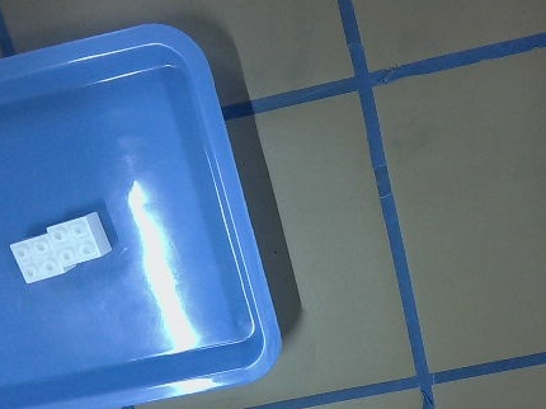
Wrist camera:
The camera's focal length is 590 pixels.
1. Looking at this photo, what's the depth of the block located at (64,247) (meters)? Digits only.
0.438
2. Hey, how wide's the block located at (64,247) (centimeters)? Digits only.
3.3
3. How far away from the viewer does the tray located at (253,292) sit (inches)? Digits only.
17.1
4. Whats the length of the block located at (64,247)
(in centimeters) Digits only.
6.8
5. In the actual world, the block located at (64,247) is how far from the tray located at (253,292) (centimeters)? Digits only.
14.5
